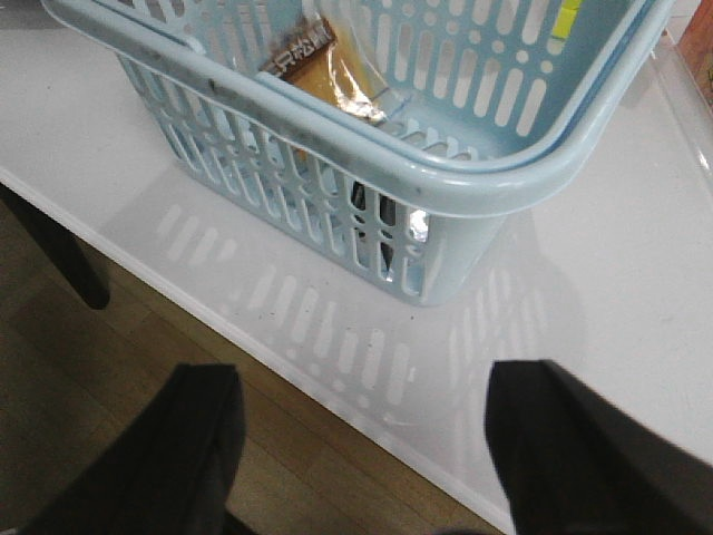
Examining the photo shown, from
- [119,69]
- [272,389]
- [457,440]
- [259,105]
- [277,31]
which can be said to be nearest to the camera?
[259,105]

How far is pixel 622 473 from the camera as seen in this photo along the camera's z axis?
7.7 cm

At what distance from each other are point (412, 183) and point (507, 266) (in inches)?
8.40

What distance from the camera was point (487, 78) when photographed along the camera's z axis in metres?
0.43

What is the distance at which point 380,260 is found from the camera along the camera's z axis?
353mm

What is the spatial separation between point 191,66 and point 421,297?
0.20 m

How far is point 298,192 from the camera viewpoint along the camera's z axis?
1.133 ft

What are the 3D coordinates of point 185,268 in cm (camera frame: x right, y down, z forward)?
(-12.6, 1.0, 41.3)

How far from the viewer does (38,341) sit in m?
1.22

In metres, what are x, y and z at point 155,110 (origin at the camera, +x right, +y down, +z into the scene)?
(-0.135, -0.098, 0.378)

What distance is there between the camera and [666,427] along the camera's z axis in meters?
0.35

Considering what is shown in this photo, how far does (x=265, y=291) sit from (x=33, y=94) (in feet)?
1.00

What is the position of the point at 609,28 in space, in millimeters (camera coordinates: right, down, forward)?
(144, -126, 310)

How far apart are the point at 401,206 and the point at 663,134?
12.77 inches

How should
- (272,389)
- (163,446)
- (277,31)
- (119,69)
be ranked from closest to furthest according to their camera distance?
(163,446)
(277,31)
(119,69)
(272,389)

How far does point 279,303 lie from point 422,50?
0.24m

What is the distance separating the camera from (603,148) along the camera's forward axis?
468mm

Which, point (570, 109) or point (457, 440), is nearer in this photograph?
point (570, 109)

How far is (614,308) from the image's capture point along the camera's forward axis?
15.43 inches

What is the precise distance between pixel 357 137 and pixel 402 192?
3.0 centimetres

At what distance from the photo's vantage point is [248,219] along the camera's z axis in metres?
0.43
